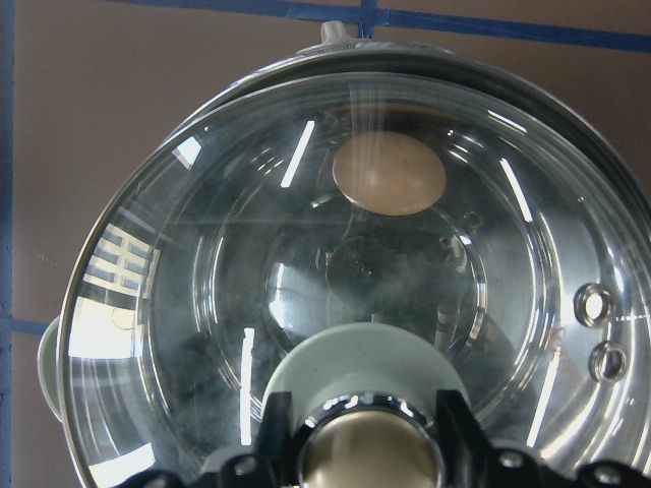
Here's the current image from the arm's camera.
please estimate depth for the point at (x=202, y=149)
(Unit: cm) Return JSON. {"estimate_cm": 18.6}
Not the pixel distance, the real one: how far is the point at (x=14, y=358) from the point at (x=65, y=270), in cm? Return JSON. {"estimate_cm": 8.3}
Is distance camera to the point at (x=571, y=19) smaller than 70 cm? Return JSON. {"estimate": true}
What is the distance between the camera and the point at (x=356, y=98), in cm? Return JSON. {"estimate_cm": 18.6}
What's the camera's distance to the point at (x=69, y=253), in cm? Return JSON. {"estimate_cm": 33.6}
am i right that the point at (x=134, y=297) is further from camera than the point at (x=65, y=270)
Return JSON. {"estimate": false}
